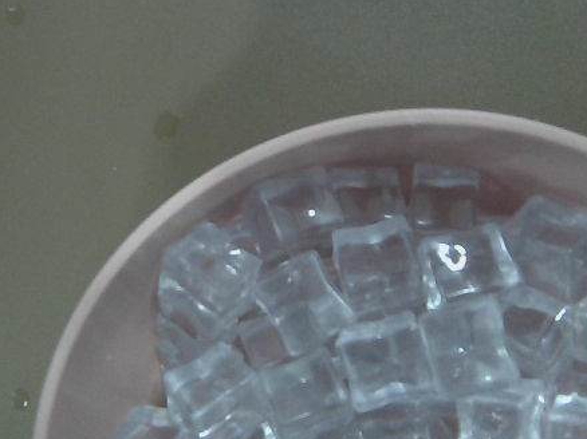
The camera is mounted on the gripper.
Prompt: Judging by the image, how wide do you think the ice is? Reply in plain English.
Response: A grasp on the ice requires a jaw opening of about 25 millimetres.

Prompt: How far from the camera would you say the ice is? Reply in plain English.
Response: By my estimate, the ice is 191 millimetres from the camera.

